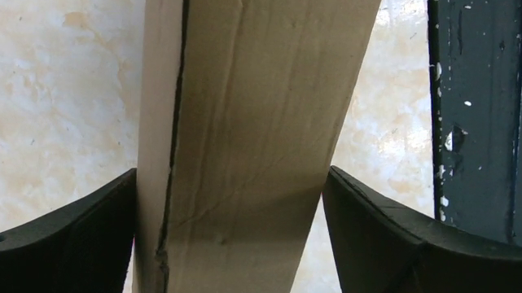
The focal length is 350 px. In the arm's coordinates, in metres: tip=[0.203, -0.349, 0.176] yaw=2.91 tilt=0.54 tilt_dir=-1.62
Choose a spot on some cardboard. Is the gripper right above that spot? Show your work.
Cardboard: pixel (262, 1)
Spot straight below the gripper: (233, 175)
Gap right in the image ≈ 0.011 m
Gap up in the image ≈ 0.069 m
Image right, in the arm's axes = (cos(yaw), sin(yaw)) = (cos(2.91), sin(2.91)) = (-0.973, 0.230)
Image up, in the arm's axes = (-sin(yaw), cos(yaw)) = (-0.230, -0.973)
Move = gap right × image right + gap up × image up = 0.011 × (-0.973, 0.230) + 0.069 × (-0.230, -0.973) = (-0.027, -0.065) m
Goal = tip + move = (0.203, -0.349) + (-0.027, -0.065) = (0.176, -0.414) m
Length of the move = √((-0.027)² + (-0.065)²) = 0.070 m
Lined up (within 0.02 m)? 0.070 ≥ 0.02, so no
